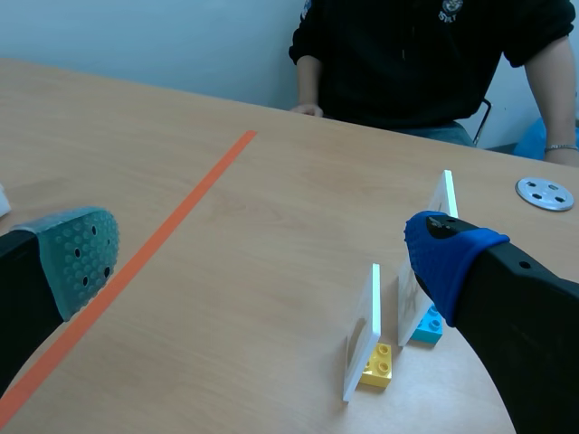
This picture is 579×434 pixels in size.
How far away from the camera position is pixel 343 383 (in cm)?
31.9

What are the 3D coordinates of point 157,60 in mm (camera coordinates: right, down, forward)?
(-416, -471, 1065)

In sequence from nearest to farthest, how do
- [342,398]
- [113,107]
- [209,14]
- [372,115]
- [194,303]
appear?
[342,398] < [194,303] < [113,107] < [372,115] < [209,14]

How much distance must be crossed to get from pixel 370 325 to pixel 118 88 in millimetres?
747

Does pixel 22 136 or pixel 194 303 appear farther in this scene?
pixel 22 136

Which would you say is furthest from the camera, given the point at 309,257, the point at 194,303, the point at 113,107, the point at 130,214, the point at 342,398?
the point at 113,107

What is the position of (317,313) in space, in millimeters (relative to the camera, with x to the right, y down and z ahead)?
(23, 103, 371)

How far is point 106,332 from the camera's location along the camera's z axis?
0.346 meters

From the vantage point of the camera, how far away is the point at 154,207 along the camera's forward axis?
1.578ft

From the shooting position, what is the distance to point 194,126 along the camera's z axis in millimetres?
641

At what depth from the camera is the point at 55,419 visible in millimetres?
288

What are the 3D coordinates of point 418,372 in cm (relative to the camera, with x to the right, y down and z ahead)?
(11.5, 14.7, 32.8)

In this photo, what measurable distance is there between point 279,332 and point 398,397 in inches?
4.88

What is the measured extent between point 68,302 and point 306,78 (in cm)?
90.6

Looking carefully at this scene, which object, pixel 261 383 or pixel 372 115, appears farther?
pixel 372 115

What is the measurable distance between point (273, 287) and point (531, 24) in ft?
2.456

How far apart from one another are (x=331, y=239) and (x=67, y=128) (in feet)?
1.693

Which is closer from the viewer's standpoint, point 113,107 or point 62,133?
point 62,133

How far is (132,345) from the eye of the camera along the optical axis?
13.26 inches

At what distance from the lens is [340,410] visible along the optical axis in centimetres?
30.2

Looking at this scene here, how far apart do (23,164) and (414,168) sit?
0.614m

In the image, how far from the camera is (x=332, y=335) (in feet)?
1.155

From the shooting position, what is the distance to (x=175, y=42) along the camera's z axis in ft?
3.426
